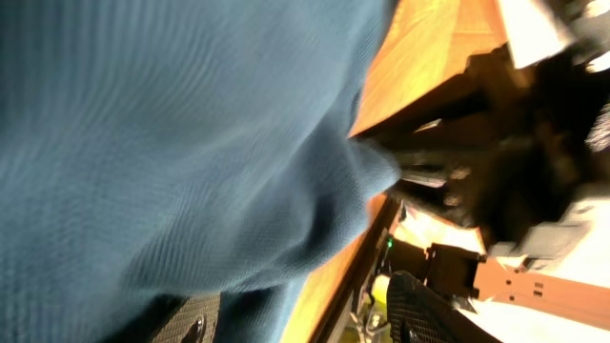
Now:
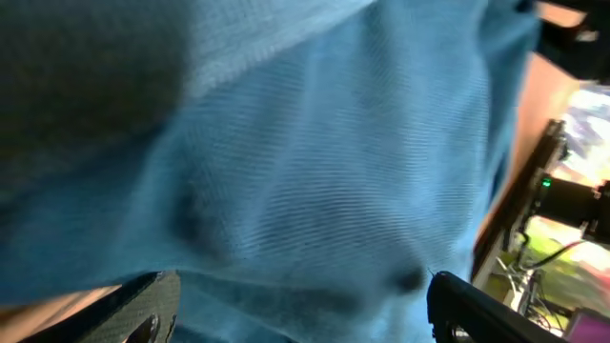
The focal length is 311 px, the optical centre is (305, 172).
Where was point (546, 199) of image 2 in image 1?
[393, 258]
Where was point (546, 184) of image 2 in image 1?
[389, 244]
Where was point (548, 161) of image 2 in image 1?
[391, 223]
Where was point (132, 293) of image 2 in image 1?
on the gripper
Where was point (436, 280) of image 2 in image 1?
on the gripper
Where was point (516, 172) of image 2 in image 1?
[369, 230]
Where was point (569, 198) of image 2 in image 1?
[411, 257]
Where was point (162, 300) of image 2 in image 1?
on the gripper
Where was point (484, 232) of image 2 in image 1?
[339, 293]
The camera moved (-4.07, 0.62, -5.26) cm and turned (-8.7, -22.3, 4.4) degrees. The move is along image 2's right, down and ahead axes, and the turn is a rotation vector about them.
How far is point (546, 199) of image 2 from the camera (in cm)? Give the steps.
In image 1: (393, 258)
Lens distortion: small
Without the rotation = (393, 258) rotated by (8.7, 22.3, -4.4) degrees = (549, 208)
Disparity in y = 208 - 199 = 9 px, too small to triangulate
Depth by eye: about 42.8 cm
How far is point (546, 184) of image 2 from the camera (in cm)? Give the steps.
In image 1: (389, 244)
Lens distortion: small
Without the rotation = (389, 244) rotated by (8.7, 22.3, -4.4) degrees = (543, 192)
Disparity in y = 192 - 184 = 8 px, too small to triangulate
Depth by eye: about 43.5 cm
